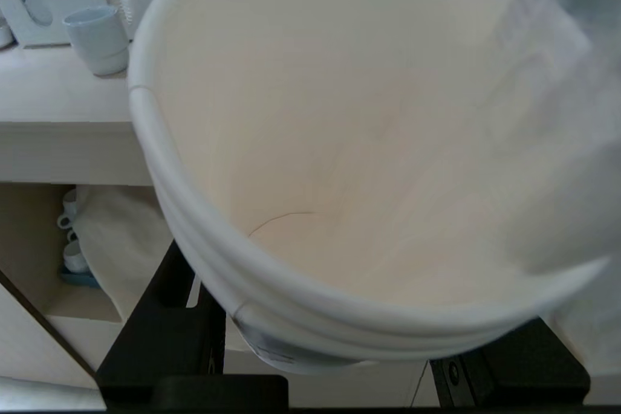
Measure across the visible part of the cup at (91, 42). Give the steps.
Real size ≈ 7.4 cm
Endpoints: (74, 49), (125, 31)
Size in the image = √((125 − 74)² + (49 − 31)²) = 54 px
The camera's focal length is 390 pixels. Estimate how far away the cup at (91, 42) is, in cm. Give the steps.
Distance from the camera = focal length × real size / size in the image = 390 × 7.4 / 54 = 53.4 cm
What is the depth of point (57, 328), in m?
0.91
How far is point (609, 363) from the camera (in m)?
0.68
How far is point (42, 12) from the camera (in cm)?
64.1
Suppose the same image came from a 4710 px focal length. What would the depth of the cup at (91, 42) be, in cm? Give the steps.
Distance from the camera = focal length × real size / size in the image = 4710 × 7.4 / 54 = 645.4 cm
